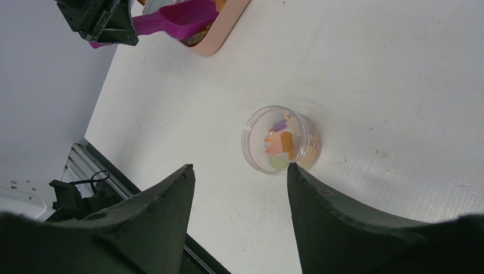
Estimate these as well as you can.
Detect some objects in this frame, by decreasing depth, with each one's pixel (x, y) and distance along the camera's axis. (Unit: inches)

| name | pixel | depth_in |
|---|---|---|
| pink plastic container | [227, 20] | 16.6 |
| clear plastic jar | [265, 125] | 14.5 |
| orange block | [273, 136] | 13.8 |
| purple block | [280, 125] | 13.8 |
| orange block | [286, 140] | 13.1 |

